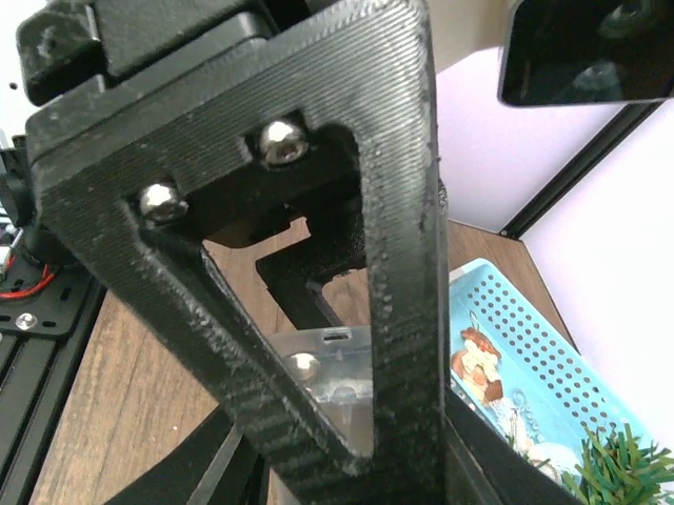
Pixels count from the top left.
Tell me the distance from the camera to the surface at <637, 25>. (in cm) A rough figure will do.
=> 8
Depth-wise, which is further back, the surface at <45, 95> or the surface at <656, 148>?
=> surface at <656, 148>
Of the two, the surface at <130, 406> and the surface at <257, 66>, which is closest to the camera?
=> surface at <257, 66>
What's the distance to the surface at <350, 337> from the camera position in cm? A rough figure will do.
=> 8
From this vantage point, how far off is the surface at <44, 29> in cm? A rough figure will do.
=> 7
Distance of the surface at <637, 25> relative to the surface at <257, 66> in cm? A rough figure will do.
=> 8
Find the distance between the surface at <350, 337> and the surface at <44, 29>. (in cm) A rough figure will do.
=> 8
